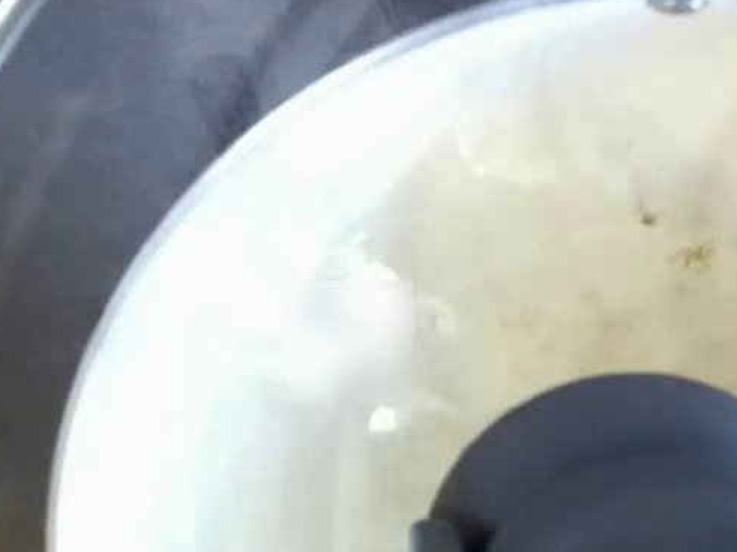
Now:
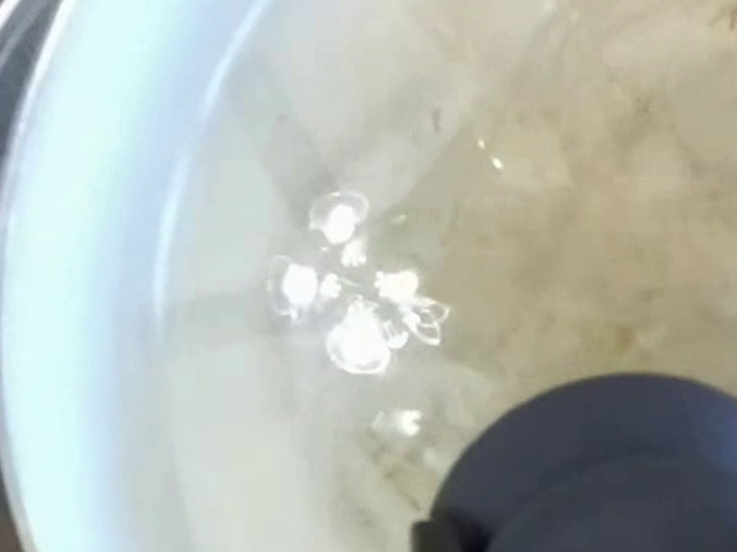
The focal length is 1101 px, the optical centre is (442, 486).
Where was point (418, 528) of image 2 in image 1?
on the gripper
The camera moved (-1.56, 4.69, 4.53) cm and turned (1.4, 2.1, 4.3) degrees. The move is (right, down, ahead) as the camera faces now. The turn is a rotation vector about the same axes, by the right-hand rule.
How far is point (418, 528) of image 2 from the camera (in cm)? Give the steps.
In image 1: it moves with the camera, so can't triangulate
Depth by eye ~ 16.0 cm
